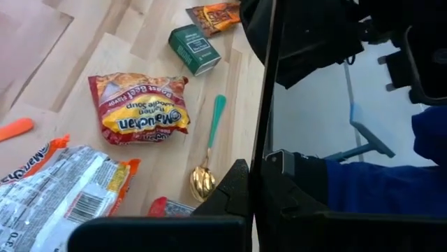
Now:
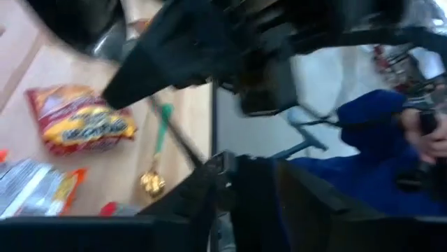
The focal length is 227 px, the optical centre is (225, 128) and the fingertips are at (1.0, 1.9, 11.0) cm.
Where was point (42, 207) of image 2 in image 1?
[98, 196]
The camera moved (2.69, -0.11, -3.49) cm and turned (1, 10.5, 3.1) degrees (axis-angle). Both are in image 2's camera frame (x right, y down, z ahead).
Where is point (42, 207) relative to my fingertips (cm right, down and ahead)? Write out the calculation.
In image 1: (98, 196)
Lens distortion: small
Corrected for the turn = (98, 196) rotated by (-1, -10.5, -3.1) degrees = (40, 219)
Disparity in y = 219 - 207 = 12 px
Pixels from centre = 219 - 128 = 91 px
Depth = (focal length × move down - pixels from centre × move ahead) / disparity = (227 × (-0.11) - 91 × (-3.49)) / 12 = (-24.97 - (-317.59)) / 12 = 292.62 / 12 = 24.4 cm
Right of the camera ≈ -19.9 cm
Down from the camera ≈ 8.6 cm
Offset = (right, down, depth) - fingertips = (-19.9, 8.6, 24.4) - (1.0, 1.9, 11.0) = (-20.9, 6.7, 13.4) cm
Between the fingers? no
